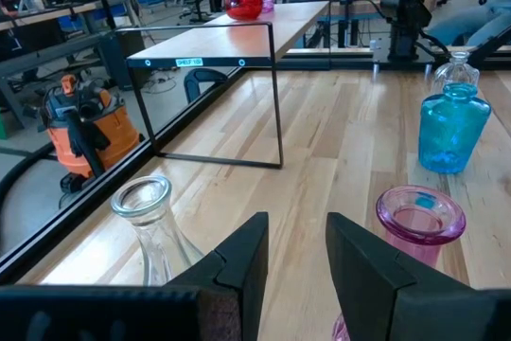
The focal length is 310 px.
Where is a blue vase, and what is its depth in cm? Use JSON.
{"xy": [455, 113], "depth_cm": 33.2}
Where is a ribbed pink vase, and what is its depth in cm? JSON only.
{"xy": [419, 214], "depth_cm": 13.0}
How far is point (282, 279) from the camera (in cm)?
27.4
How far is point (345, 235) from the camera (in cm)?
8.6
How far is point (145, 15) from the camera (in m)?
4.688
